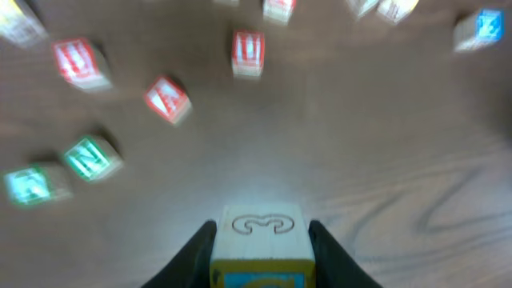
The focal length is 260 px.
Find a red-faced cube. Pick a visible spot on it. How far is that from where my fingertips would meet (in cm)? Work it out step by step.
Where the fingertips would meet: pixel (255, 236), depth ≈ 9.5 cm
Red-faced cube: pixel (248, 56), depth ≈ 25.8 cm
Ahead = object depth - fingertip depth = 25.8 - 9.5 = 16.3 cm
Right of the fingertips ≈ -0.9 cm
Down from the fingertips ≈ -12.1 cm
Distance = √(ahead² + right² + down²) = √(16.3² + (-0.9)² + (-12.1)²) = 20.3 cm
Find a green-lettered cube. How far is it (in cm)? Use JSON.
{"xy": [93, 159], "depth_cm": 23.8}
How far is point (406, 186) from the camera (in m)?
0.307
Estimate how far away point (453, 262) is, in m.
0.312
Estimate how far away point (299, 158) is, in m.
0.293
